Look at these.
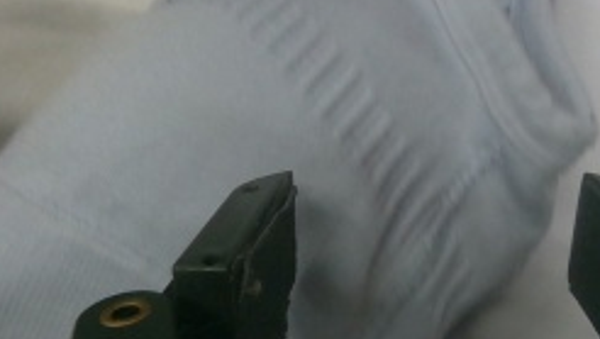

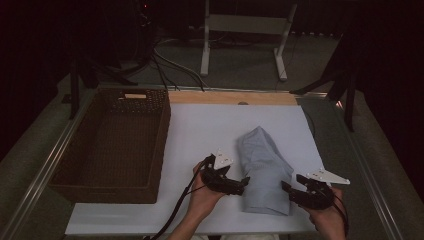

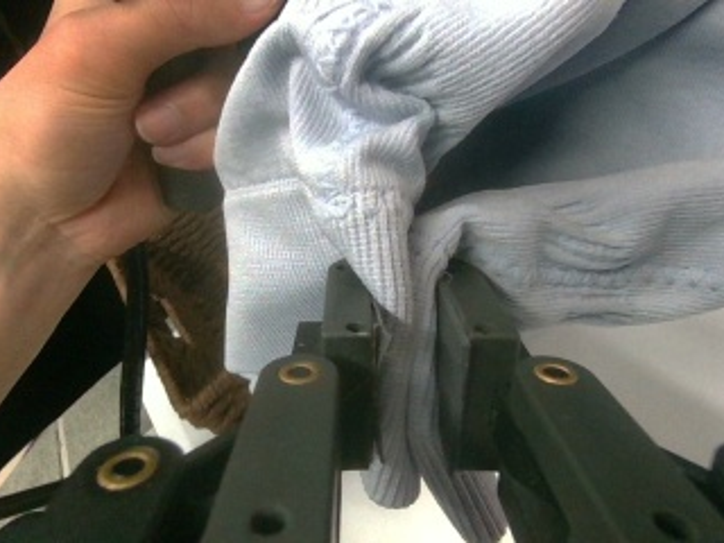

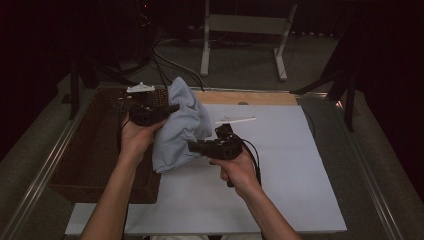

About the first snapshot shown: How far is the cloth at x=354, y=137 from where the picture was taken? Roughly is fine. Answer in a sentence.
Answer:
From the lens, the cloth at x=354, y=137 is about 124 millimeters away.
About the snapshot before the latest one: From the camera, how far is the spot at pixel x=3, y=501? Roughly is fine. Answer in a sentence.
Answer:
The depth of the spot at pixel x=3, y=501 is 1098 millimeters.
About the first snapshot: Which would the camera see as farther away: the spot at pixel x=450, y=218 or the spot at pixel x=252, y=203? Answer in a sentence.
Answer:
In terms of distance to the camera, between the spot at pixel x=450, y=218 and the spot at pixel x=252, y=203 the larger belongs to the spot at pixel x=450, y=218.
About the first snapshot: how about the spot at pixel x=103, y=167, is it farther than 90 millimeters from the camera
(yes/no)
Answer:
Yes
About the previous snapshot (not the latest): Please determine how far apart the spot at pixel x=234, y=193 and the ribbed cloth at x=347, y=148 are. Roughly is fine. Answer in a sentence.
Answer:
The direct distance between the spot at pixel x=234, y=193 and the ribbed cloth at x=347, y=148 works out to 34 millimeters.
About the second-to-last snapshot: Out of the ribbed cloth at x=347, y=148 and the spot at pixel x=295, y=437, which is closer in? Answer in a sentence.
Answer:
Out of the ribbed cloth at x=347, y=148 and the spot at pixel x=295, y=437, closest to the camera is the spot at pixel x=295, y=437.
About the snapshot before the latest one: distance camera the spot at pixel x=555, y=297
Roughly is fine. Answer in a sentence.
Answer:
Along the camera's viewing axis, the spot at pixel x=555, y=297 is 103 millimeters out.
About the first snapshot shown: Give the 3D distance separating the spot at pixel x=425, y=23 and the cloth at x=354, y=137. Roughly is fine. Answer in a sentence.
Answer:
A straight line from the spot at pixel x=425, y=23 to the cloth at x=354, y=137 would be 54 millimeters long.
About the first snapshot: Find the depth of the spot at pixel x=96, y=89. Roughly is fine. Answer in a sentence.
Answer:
Along the camera's viewing axis, the spot at pixel x=96, y=89 is 136 millimeters out.
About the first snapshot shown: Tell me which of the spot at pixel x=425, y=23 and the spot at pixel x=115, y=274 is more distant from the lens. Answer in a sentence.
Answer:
As for the spot at pixel x=425, y=23 and the spot at pixel x=115, y=274, the farther away is the spot at pixel x=425, y=23.
